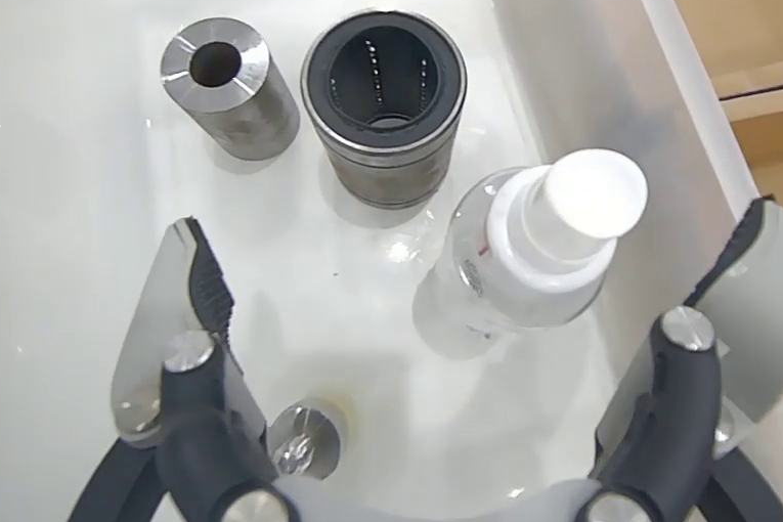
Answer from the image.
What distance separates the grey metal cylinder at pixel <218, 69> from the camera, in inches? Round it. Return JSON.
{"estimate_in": 7}
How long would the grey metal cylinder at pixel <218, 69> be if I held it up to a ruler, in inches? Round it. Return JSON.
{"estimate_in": 2}
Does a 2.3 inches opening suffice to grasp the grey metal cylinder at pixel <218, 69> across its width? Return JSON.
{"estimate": true}
